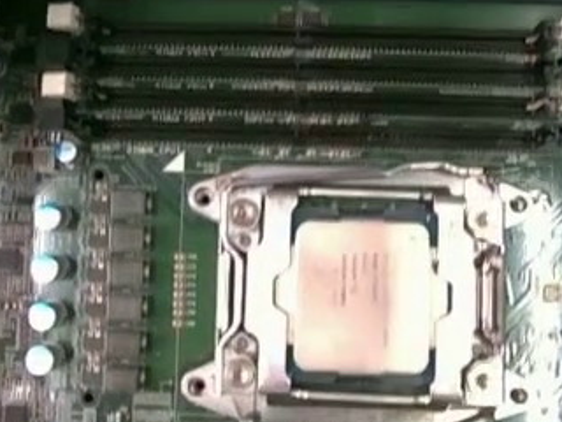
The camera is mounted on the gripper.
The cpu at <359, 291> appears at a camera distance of 8in.
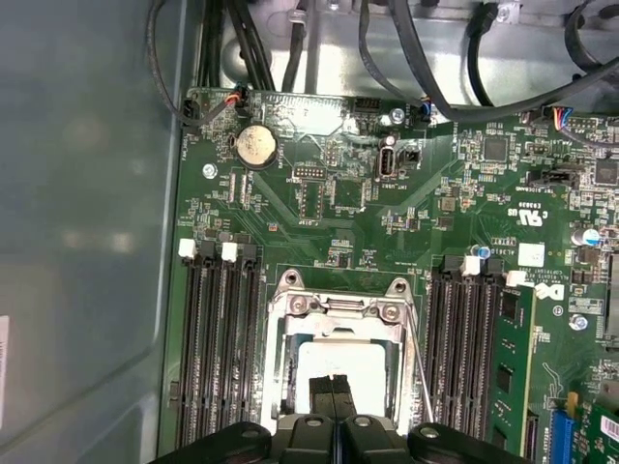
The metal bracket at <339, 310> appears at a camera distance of 8in.
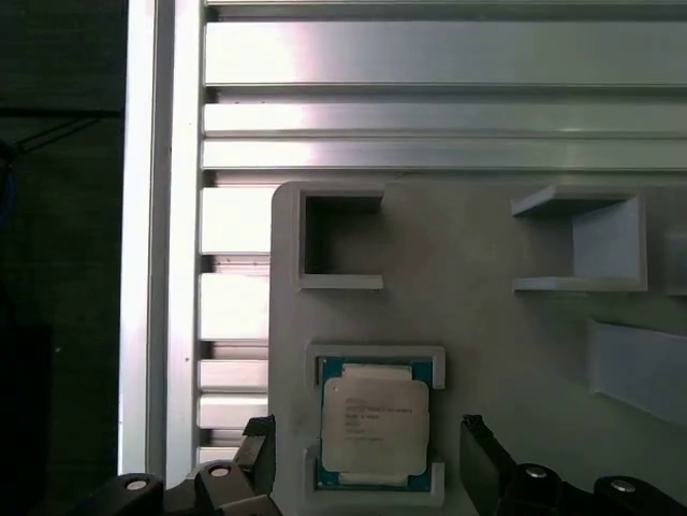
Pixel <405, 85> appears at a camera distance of 8in.
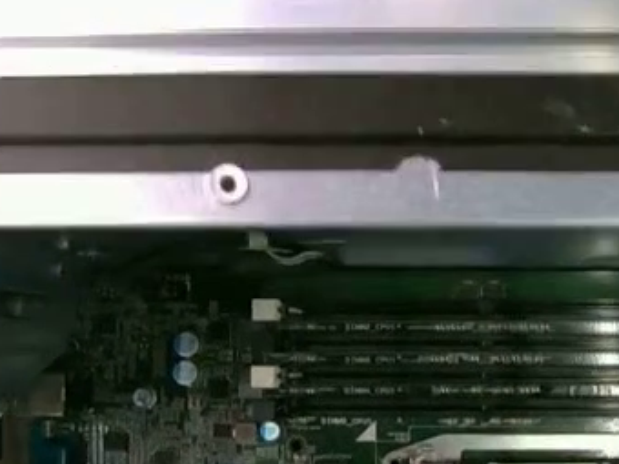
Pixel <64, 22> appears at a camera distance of 11in.
